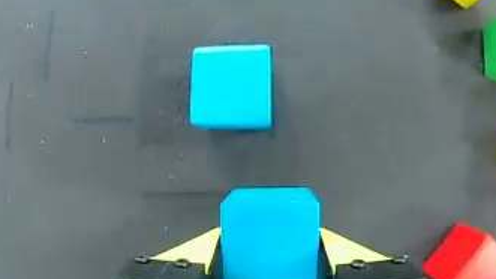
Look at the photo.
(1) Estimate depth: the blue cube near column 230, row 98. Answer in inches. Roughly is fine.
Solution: about 5 inches
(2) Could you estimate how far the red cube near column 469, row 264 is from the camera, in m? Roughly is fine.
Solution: about 0.11 meters
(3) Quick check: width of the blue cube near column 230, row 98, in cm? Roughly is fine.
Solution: about 3 centimeters
